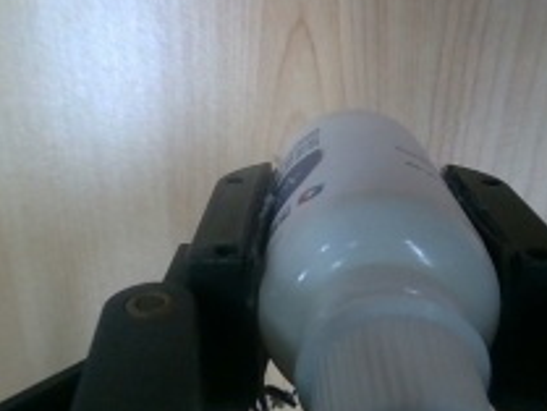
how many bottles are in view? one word One
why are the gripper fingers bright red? They aren't, they're black
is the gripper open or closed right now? Closed around a bottle
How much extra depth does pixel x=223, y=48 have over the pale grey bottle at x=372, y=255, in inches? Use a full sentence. Behind the pale grey bottle at x=372, y=255, at a greater camera distance, sits pixel x=223, y=48, by 4.4 inches.
